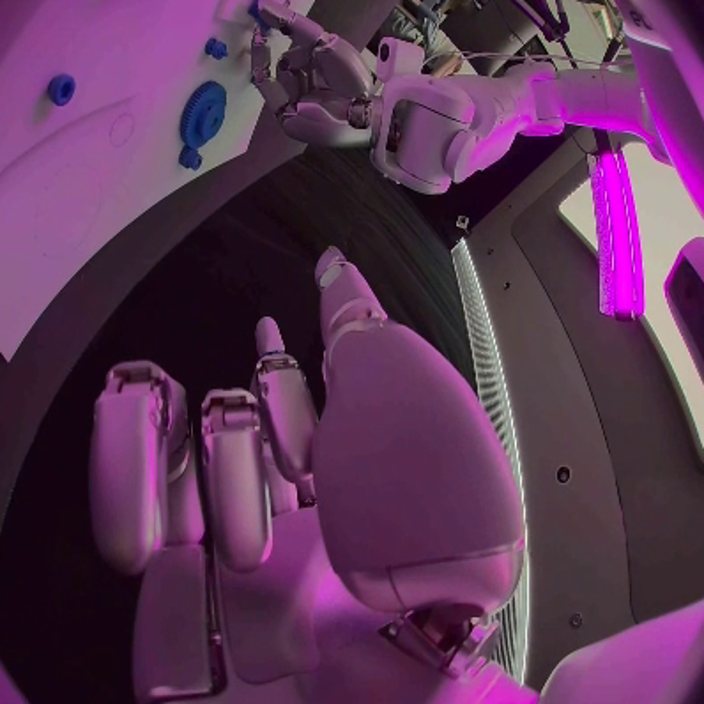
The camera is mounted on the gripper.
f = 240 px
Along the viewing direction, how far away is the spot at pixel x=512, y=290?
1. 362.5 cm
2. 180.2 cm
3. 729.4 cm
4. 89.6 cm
2
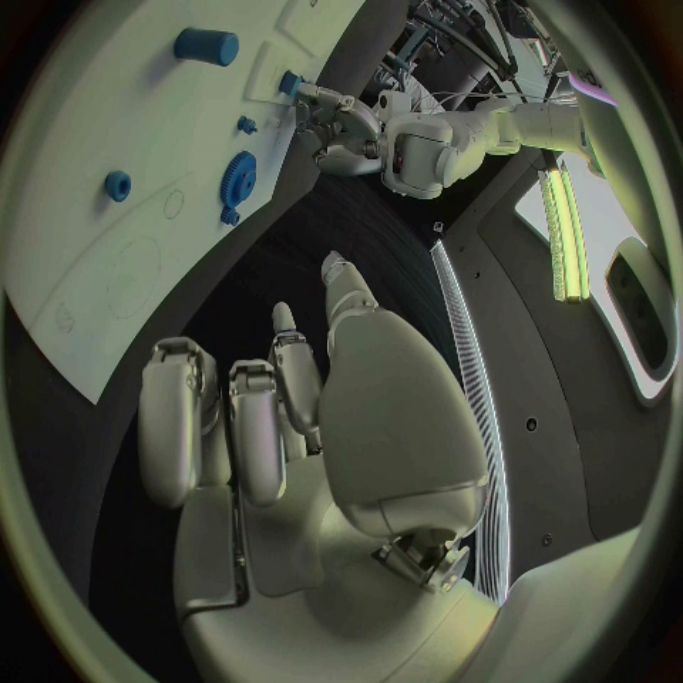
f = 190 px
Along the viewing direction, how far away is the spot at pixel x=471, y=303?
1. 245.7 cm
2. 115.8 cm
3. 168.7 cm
3
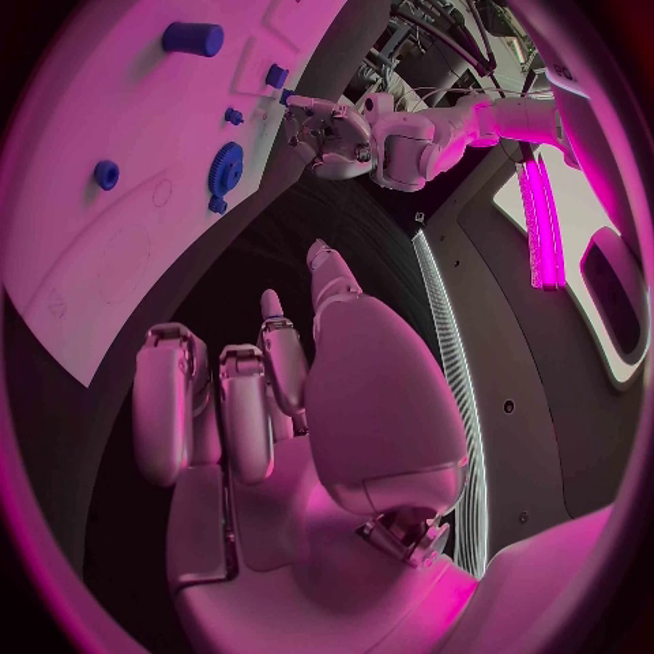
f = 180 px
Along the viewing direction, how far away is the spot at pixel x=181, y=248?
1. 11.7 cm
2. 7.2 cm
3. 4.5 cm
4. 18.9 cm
4
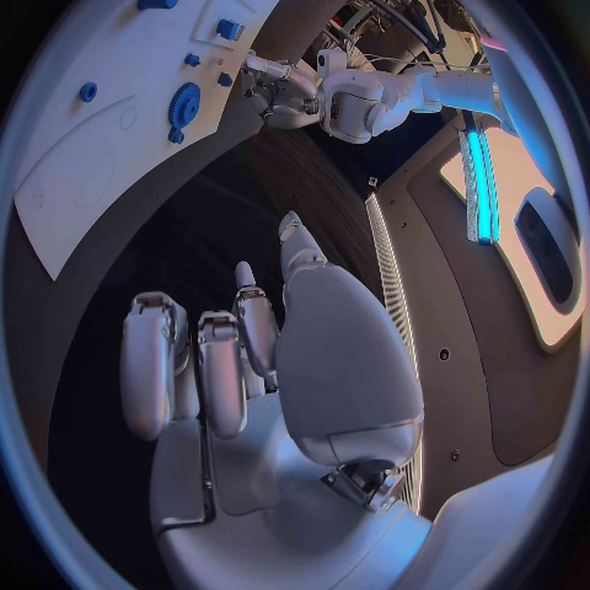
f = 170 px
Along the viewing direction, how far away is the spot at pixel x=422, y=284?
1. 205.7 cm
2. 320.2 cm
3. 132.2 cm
3
